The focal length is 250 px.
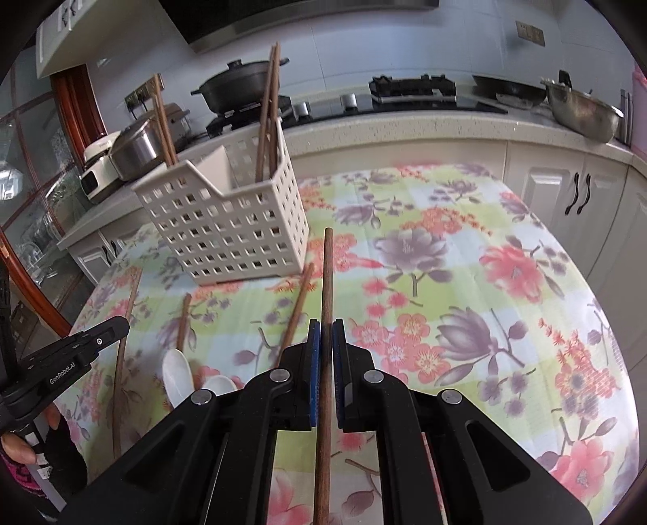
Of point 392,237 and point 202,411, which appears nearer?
point 202,411

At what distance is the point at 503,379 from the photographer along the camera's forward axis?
0.442ft

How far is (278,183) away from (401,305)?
0.485 ft

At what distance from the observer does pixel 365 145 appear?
1.279 ft

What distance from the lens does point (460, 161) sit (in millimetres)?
393

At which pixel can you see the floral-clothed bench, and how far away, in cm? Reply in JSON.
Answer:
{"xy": [506, 291], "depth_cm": 18.7}

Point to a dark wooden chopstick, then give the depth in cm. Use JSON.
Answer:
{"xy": [327, 283], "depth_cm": 15.0}

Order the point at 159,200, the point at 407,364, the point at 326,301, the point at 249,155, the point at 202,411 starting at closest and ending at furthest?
the point at 202,411, the point at 326,301, the point at 407,364, the point at 159,200, the point at 249,155

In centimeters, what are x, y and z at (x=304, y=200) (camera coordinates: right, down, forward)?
(-3.3, -10.6, 38.7)

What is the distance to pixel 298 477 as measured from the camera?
119 millimetres

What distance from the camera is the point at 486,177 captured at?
344 millimetres

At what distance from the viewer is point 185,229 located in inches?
8.66

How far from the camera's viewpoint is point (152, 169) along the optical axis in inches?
25.57

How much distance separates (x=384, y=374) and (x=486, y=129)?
1.505 ft

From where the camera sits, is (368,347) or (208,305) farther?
(208,305)

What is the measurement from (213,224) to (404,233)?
0.205 metres

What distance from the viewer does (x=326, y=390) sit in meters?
0.113

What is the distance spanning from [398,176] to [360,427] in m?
0.395

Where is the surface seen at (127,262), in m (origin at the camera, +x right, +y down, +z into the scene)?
(-0.410, -0.010, 0.400)
